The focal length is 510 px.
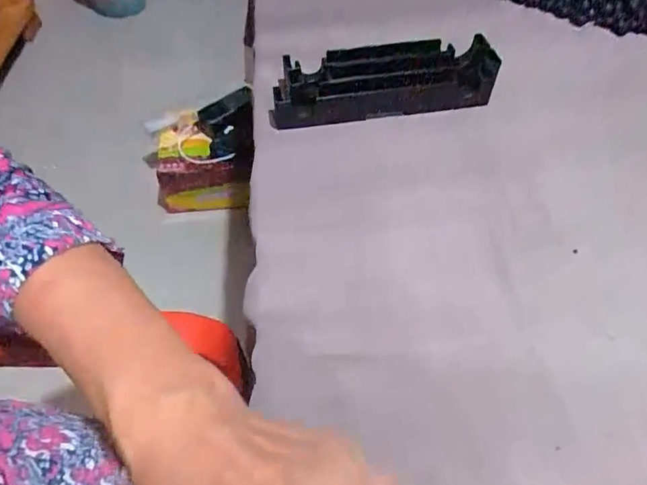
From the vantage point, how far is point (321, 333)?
327mm

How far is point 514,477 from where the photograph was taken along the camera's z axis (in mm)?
263

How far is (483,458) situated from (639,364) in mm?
117

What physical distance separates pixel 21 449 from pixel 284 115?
31.3 cm

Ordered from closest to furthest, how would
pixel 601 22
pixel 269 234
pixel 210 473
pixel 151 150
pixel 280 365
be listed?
pixel 210 473 → pixel 280 365 → pixel 269 234 → pixel 601 22 → pixel 151 150

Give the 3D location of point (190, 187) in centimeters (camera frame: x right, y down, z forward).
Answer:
(-27.7, -11.4, 106.0)

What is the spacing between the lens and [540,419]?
28.3cm

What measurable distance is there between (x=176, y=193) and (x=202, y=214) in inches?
2.75

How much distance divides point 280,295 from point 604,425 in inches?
8.11

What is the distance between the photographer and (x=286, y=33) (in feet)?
1.724

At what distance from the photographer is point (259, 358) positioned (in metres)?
0.317

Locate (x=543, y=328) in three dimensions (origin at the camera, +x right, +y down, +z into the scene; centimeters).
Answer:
(13.7, 5.4, 31.6)

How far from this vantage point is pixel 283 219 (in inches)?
14.99

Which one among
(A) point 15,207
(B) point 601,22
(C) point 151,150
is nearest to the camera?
(A) point 15,207

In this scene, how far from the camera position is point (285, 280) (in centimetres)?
35.0

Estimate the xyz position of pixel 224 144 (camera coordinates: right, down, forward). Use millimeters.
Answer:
(-198, -197, 1015)

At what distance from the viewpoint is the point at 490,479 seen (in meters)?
0.262

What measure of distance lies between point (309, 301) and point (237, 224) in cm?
79.3

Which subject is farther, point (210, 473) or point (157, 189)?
point (157, 189)

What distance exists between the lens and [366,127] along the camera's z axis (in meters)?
0.467

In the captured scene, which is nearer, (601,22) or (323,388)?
(323,388)

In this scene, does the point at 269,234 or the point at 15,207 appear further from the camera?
the point at 269,234
